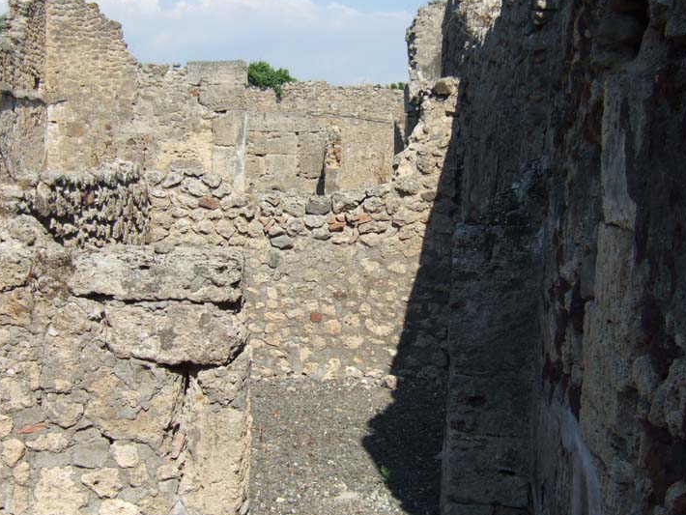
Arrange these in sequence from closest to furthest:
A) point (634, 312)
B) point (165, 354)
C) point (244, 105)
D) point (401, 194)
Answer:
1. point (634, 312)
2. point (165, 354)
3. point (401, 194)
4. point (244, 105)

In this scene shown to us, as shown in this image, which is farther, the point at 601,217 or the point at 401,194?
the point at 401,194

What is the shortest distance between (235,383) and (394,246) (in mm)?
3414

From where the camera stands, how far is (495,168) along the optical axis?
629cm

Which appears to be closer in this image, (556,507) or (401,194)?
(556,507)

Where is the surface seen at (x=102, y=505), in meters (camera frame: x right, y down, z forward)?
(-1.22, 1.26, 4.19)

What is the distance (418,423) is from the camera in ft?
20.6

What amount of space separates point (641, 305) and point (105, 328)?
2.79m

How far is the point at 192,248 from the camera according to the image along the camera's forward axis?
4.31 m

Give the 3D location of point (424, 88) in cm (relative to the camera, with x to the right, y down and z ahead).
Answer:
(77, -159, 792)

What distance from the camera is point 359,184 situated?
54.9 feet

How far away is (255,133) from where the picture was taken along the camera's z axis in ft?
48.5

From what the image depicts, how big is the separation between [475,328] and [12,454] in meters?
2.41

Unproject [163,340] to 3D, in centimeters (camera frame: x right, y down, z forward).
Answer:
(-89, 41, 413)

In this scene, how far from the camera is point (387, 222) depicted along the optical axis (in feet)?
24.4

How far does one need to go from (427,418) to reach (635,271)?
4.29 meters

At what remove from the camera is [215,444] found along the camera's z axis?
168 inches

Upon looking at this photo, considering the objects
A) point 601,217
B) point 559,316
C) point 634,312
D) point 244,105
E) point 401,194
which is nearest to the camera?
point 634,312

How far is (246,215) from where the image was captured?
7453 mm

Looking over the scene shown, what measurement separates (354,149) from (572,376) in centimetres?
1498

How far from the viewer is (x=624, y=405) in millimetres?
2338

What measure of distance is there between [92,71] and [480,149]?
39.6 feet

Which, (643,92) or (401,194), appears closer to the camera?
(643,92)
